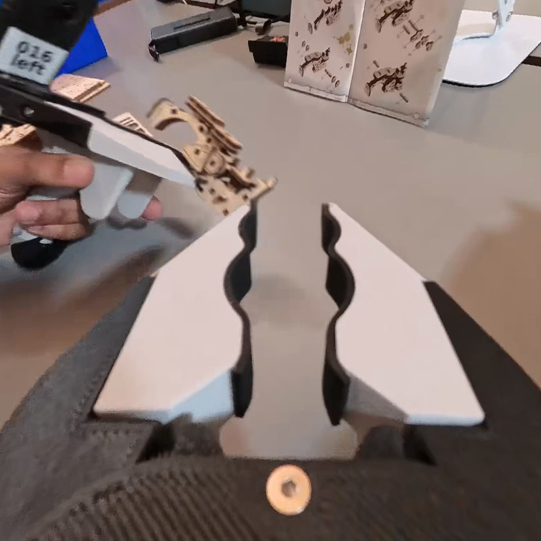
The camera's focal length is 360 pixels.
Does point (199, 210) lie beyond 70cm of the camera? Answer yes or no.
no

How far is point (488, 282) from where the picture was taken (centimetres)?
21.2cm

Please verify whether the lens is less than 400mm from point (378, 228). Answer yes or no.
yes

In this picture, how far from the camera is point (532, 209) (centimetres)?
23.5cm

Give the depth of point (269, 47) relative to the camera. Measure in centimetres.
42.2cm

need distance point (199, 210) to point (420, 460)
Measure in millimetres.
268mm

